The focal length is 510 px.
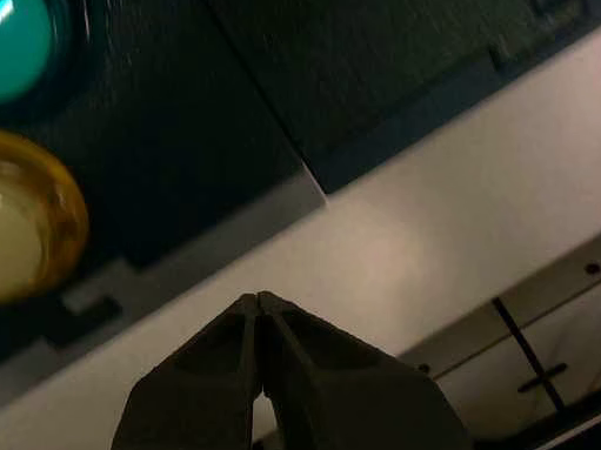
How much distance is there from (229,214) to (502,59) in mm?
55

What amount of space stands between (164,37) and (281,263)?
15.0 centimetres

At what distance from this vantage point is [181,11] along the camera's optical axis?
74 mm

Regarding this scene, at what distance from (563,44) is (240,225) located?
0.07m

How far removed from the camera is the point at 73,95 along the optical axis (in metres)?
0.08

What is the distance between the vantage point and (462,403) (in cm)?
43.7

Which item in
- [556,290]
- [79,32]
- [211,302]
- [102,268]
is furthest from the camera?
[556,290]

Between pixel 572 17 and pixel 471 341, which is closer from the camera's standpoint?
pixel 572 17

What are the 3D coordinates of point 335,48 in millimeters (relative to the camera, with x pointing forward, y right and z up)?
(85, 5, 29)

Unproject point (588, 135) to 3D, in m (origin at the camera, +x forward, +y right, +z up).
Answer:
(0.225, 0.115, 0.036)

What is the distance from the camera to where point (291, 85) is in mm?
86

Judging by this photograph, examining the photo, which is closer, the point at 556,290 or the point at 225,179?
the point at 225,179

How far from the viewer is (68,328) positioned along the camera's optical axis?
9.7 centimetres

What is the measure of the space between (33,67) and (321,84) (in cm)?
4.5

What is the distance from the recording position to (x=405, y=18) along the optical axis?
8.6cm

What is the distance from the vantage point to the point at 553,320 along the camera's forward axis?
1.346ft

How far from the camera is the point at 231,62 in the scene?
0.264 feet

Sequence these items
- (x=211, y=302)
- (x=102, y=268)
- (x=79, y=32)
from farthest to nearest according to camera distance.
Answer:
(x=211, y=302)
(x=102, y=268)
(x=79, y=32)

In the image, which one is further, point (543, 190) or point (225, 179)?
point (543, 190)

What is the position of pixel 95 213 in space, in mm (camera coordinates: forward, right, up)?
(87, -36, 2)

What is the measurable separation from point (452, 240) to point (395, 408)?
167 mm

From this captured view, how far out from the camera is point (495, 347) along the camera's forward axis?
41.2cm
